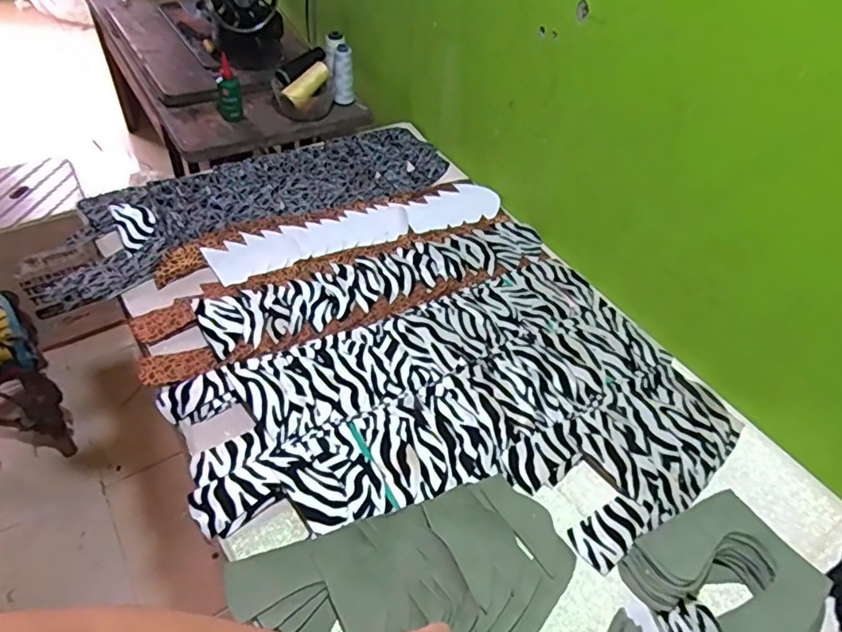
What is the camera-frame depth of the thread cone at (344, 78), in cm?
116.0
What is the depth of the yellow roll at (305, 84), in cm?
112.1
